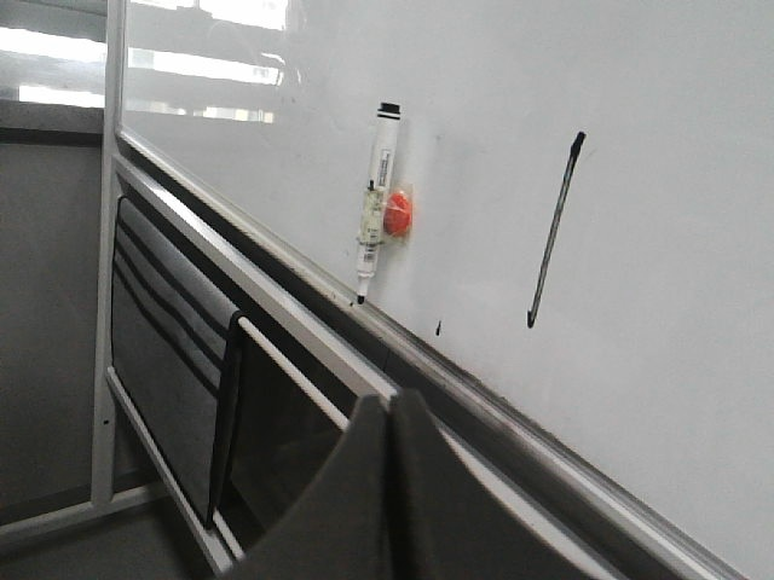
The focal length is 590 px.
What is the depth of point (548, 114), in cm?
30.5
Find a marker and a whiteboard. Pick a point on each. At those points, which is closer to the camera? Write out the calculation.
Marker: at (388, 115), depth: about 36.9 cm
Whiteboard: at (643, 363), depth: about 27.6 cm
Comparison: 27.6 < 36.9
Answer: whiteboard
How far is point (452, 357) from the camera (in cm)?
37.3
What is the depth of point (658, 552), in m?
0.276
